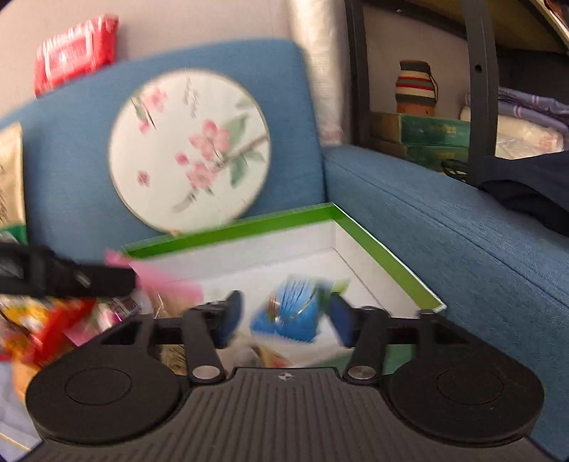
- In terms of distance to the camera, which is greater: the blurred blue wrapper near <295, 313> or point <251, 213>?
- Point <251, 213>
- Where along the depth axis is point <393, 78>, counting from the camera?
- 41.3 cm
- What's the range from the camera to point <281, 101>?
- 32.2 cm
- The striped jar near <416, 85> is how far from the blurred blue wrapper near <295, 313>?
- 42.8 cm
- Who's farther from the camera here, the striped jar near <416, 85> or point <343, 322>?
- The striped jar near <416, 85>
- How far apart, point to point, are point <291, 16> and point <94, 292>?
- 46.5 cm
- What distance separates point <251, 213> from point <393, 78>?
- 37.5 cm
